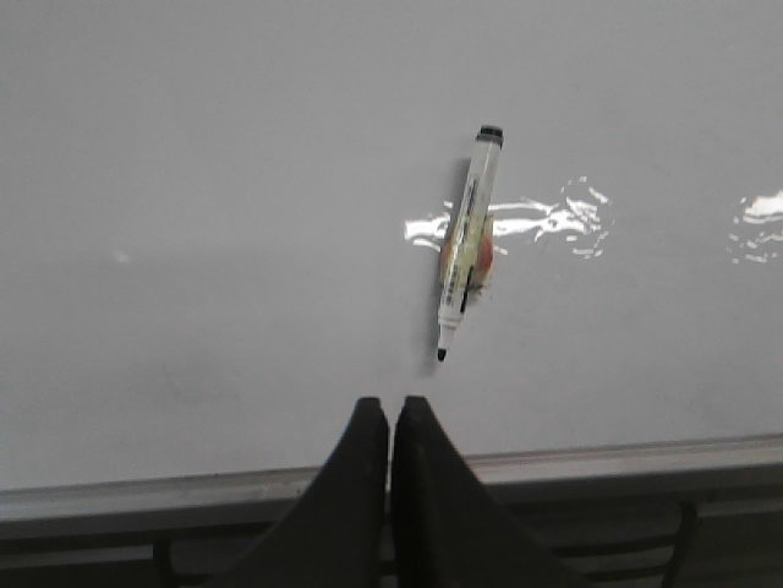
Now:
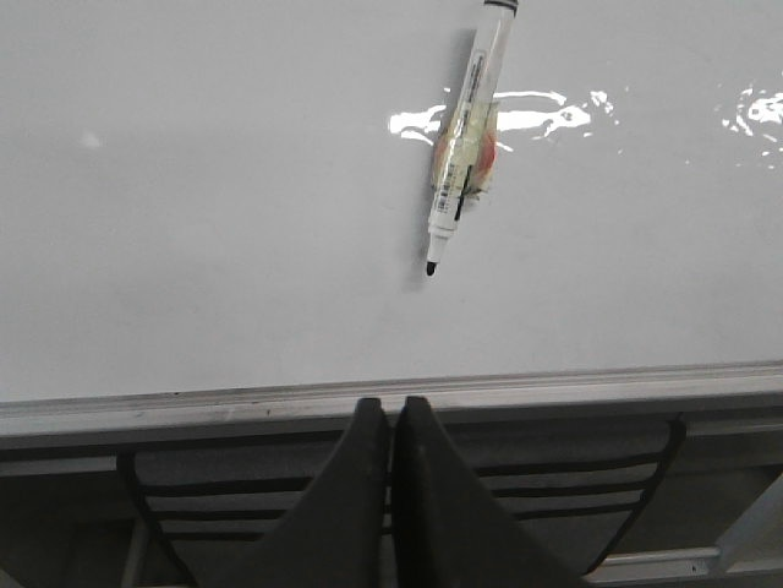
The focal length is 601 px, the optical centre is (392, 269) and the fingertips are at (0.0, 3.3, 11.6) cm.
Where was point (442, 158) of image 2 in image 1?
[448, 261]
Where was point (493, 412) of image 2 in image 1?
[504, 488]
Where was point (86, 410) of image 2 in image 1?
[133, 492]
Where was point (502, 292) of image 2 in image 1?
[506, 375]
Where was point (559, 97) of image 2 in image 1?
[545, 207]
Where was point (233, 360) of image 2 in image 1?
[267, 443]
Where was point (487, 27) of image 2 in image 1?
[479, 157]
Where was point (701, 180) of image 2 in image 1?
[678, 275]
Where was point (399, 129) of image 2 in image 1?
[411, 235]
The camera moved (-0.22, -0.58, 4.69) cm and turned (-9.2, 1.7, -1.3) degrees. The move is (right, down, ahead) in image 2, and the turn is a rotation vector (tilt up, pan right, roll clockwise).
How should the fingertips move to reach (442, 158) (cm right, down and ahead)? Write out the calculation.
Match in image 1: (448, 261)
Lens distortion: small, but the parallax is too slight for a reliable depth
Depth ≈ 28.8 cm
Right of the camera = (x − centre x) × depth / focal length = (442 − 392) × 28.8 / 601 = 2.4 cm
Down from the camera = (y − centre y) × depth / focal length = (158 − 269) × 28.8 / 601 = -5.3 cm
Offset = (right, down, depth) − fingertips = (2.4, -5.3, 28.8) − (0.0, 3.3, 11.6) = (2.4, -8.6, 17.2) cm
Is that point where the fingertips would close? no
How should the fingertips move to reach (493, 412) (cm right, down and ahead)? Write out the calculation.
Match in image 1: (504, 488)
Lens distortion: small
With the camera's turn undone = (504, 488) rotated by (9.2, -1.7, 1.3) degrees = (477, 385)
Disparity in y = 385 − 412 = -27 px
Pixels from centre = 385 − 269 = 116 px
Depth = (focal length × move down − pixels from centre × move ahead) / disparity = (601 × (-0.58) − 116 × 4.69) / (-27) = (-348.58 − 544.04) / (-27) = -892.62 / (-27) = 33.1 cm
Right of the camera = (x − centre x) × depth / focal length = (493 − 392) × 33.1 / 601 = 5.6 cm
Down from the camera = (y − centre y) × depth / focal length = (412 − 269) × 33.1 / 601 = 7.9 cm
Offset = (right, down, depth) − fingertips = (5.6, 7.9, 33.1) − (0.0, 3.3, 11.6) = (5.6, 4.6, 21.5) cm
Is that point where the fingertips would close? no
